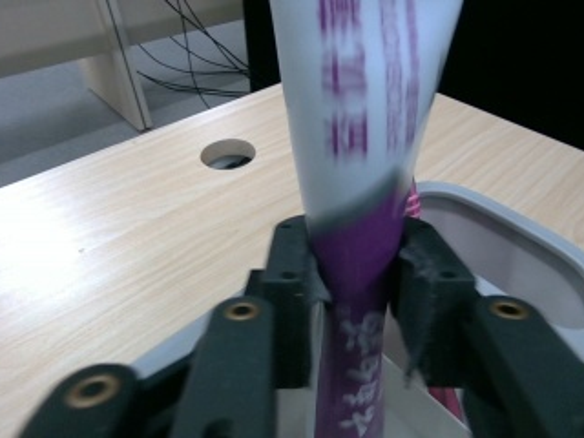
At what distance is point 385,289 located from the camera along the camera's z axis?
0.09 meters

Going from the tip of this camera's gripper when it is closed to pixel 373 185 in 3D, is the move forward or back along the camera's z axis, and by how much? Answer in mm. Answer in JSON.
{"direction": "back", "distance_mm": 34}

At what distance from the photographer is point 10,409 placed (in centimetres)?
20.1

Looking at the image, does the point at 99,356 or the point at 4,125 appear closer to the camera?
the point at 99,356

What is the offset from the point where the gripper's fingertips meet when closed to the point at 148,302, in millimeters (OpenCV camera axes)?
(-104, 43, 133)

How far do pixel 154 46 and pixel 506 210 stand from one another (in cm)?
216.2

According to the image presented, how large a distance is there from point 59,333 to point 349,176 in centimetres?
22.1

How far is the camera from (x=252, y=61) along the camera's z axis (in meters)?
1.46

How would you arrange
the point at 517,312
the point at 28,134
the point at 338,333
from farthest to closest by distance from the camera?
the point at 28,134 > the point at 338,333 > the point at 517,312

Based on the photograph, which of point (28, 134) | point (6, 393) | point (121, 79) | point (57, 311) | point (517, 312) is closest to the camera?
point (517, 312)

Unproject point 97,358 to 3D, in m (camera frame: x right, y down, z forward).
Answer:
(-0.104, 0.075, 0.218)

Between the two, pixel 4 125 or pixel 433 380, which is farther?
pixel 4 125

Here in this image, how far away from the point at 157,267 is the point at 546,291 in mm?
222

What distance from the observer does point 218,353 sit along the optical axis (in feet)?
0.20

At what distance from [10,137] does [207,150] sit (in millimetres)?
1547

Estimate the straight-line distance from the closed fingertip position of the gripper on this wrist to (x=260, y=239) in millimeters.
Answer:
176

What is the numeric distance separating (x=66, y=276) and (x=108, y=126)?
1514 mm

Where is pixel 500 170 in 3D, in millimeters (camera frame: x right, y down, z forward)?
(183, -42, 334)

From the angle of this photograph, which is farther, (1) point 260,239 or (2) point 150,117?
(2) point 150,117

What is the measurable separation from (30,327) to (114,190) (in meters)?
0.12

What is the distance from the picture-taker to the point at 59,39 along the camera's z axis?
1259 millimetres

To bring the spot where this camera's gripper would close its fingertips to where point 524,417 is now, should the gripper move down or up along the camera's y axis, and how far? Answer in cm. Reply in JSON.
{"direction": "down", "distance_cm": 1.8}

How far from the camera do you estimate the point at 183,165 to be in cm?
35.2

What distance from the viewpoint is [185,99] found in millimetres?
1729

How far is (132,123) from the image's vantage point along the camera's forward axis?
1.59 m

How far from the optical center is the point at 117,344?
22.5 cm

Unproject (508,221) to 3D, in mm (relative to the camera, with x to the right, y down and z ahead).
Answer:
(74, 1, 130)
